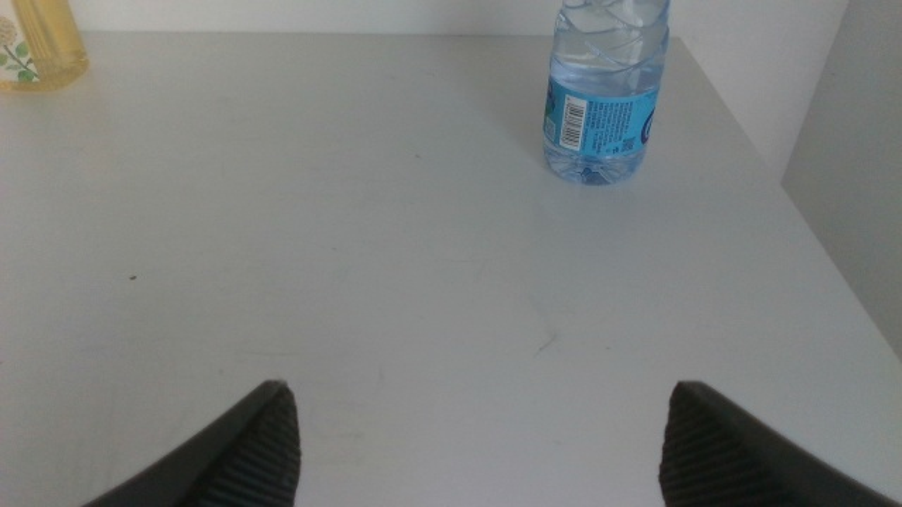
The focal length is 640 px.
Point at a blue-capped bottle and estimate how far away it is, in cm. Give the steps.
Location: (612, 33)
Edge pixels: (549, 82), (656, 95)
Size in pixels = √((656 − 549)² + (95 − 82)²) = 108 px
Actual size ≈ 6.1 cm
Depth = focal length × actual size / size in pixels = 640 × 6.1 / 108 = 36.1 cm
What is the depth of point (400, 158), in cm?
42.4
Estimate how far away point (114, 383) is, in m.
0.277
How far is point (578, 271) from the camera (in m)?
0.338
